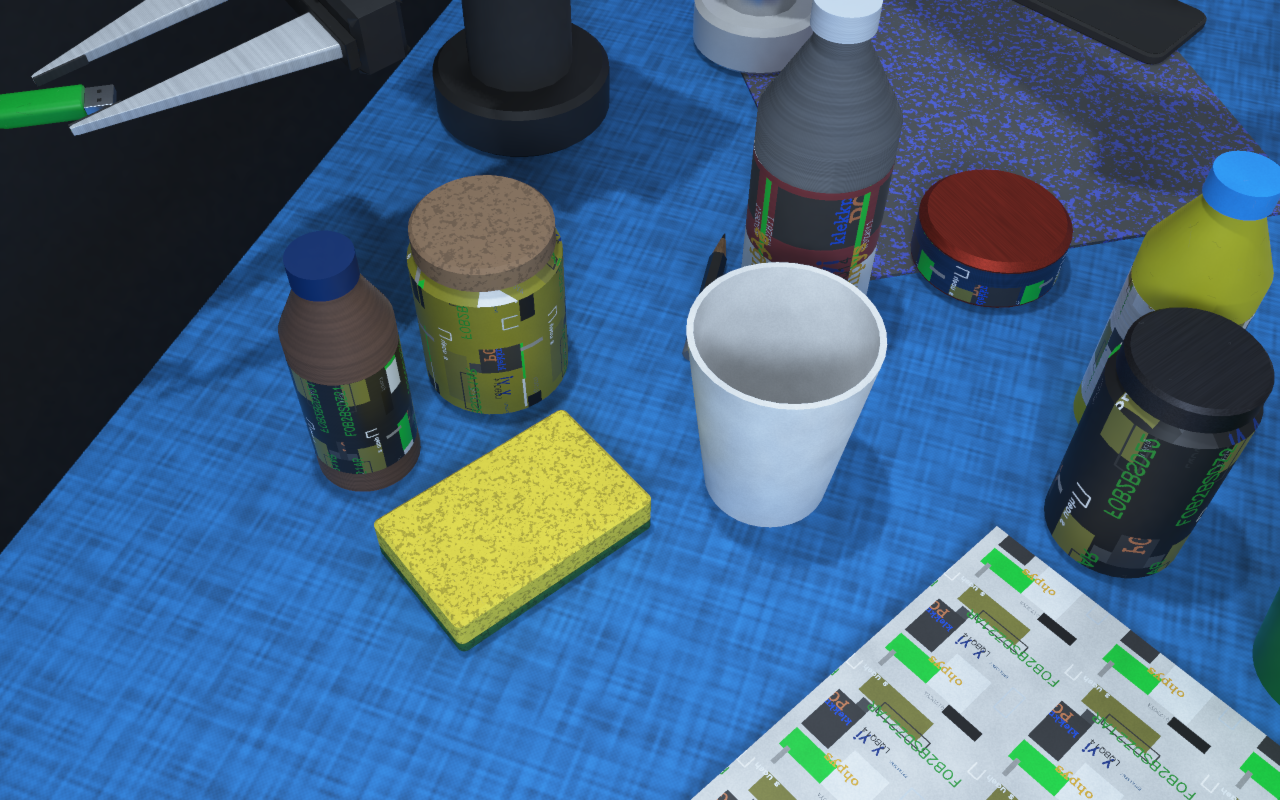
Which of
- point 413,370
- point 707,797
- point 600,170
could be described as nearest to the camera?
point 707,797

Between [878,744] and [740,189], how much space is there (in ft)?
1.201

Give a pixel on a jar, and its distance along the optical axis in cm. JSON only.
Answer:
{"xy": [489, 293], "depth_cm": 57.7}

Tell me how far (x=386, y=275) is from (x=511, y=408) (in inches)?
5.19

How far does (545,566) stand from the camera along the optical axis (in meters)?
0.559

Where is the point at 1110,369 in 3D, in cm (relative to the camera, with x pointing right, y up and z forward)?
(20.0, 1.3, 52.8)

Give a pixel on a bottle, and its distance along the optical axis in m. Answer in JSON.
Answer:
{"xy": [825, 149], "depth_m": 0.562}

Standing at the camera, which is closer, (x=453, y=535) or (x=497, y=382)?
(x=453, y=535)

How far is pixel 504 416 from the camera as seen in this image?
2.117 ft

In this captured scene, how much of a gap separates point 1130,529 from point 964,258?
0.611 ft

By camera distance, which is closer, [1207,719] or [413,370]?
[1207,719]

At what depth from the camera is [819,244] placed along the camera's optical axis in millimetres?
603

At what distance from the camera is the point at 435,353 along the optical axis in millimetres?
618

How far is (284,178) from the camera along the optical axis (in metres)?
0.896

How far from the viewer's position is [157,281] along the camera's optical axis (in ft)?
2.576

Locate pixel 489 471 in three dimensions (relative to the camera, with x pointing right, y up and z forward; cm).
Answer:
(-7.2, -3.4, 59.2)

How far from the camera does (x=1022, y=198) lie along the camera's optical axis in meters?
0.702

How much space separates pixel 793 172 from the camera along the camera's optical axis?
57.5 cm

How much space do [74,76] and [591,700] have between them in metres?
0.433
